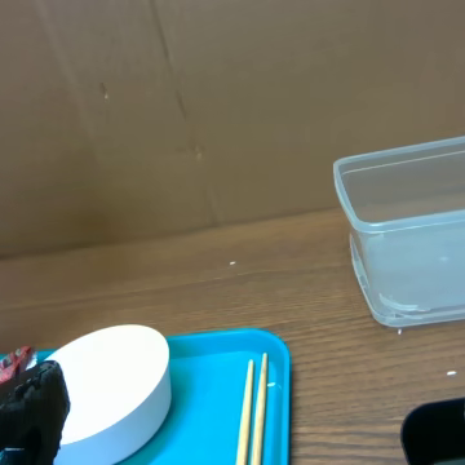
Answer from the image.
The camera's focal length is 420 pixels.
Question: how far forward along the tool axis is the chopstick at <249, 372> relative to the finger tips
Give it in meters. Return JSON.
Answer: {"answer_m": 0.199}

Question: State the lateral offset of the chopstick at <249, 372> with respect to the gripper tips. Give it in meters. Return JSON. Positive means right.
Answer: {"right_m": -0.014}

